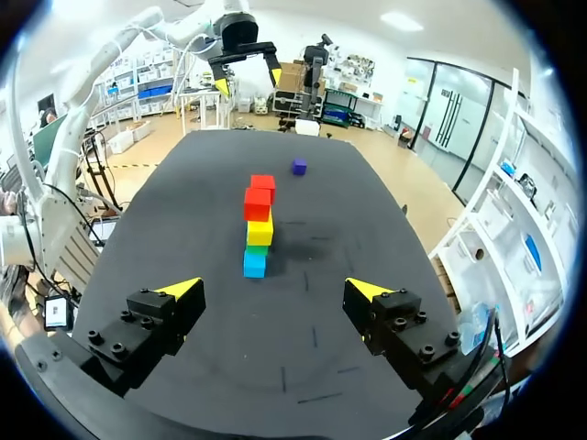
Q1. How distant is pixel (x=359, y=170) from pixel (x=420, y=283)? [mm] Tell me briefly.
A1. The distance is about 400 mm.

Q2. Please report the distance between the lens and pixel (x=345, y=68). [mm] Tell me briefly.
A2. Depth: 3408 mm.

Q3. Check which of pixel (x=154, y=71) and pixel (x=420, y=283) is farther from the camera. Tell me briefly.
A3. It's pixel (x=154, y=71).

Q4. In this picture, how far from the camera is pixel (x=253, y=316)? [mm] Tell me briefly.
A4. 232 mm, roughly.

